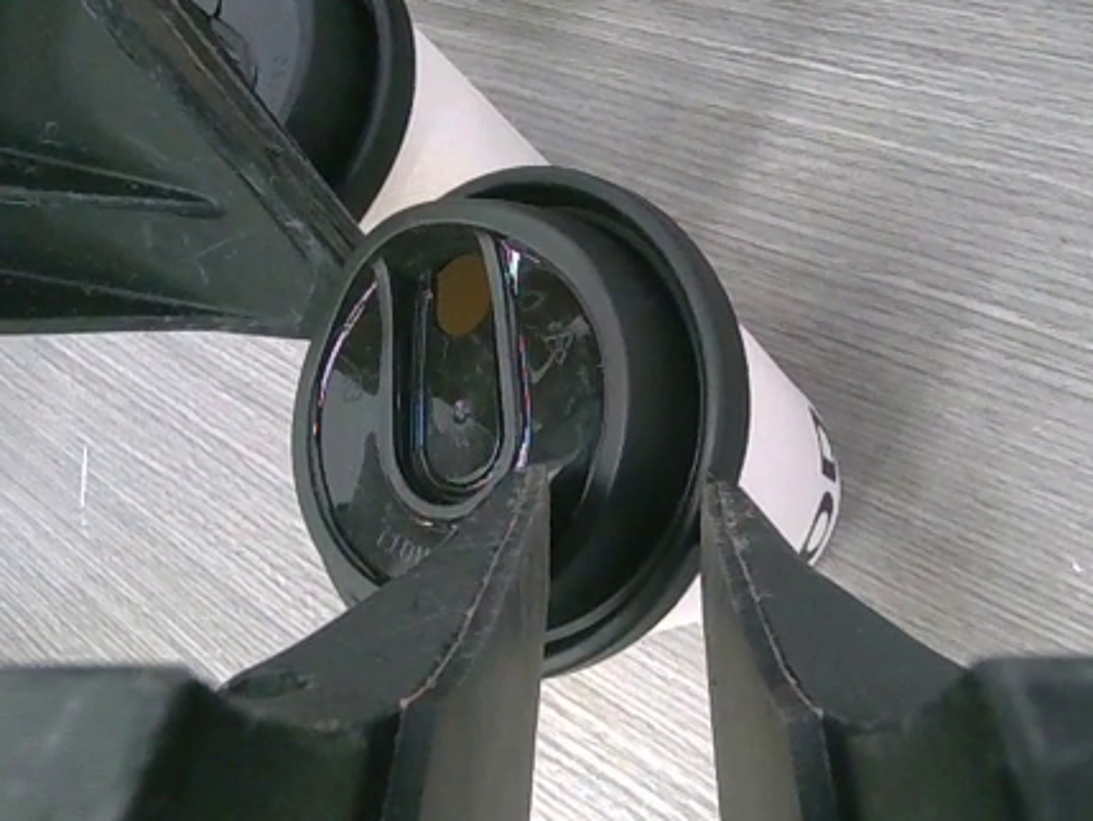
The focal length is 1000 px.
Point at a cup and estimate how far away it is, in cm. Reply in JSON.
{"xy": [531, 317], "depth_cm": 15.7}
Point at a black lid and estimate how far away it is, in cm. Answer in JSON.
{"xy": [312, 21], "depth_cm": 20.1}
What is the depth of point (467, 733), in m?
0.076
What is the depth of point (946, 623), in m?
0.239
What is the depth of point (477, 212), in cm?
15.8
